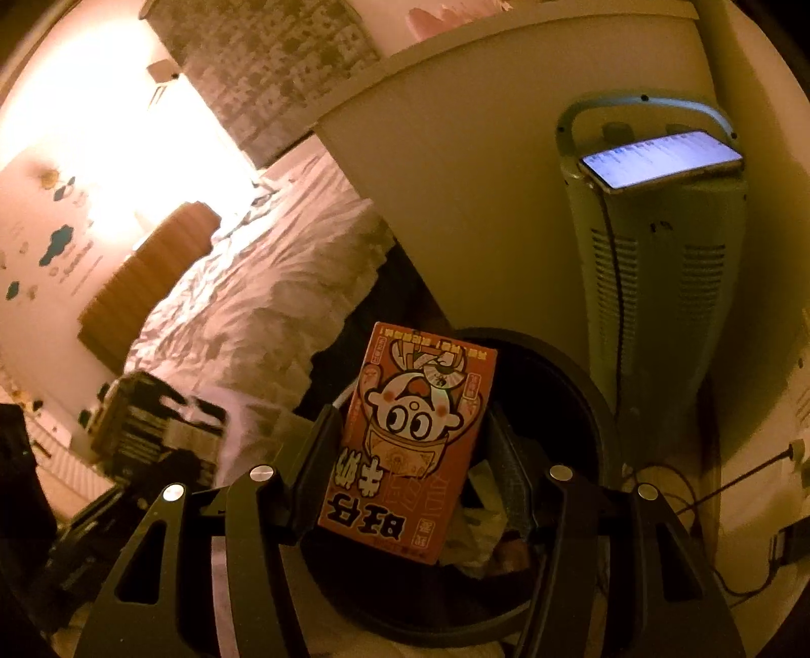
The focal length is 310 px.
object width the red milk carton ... 5 centimetres
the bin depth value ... 21 centimetres
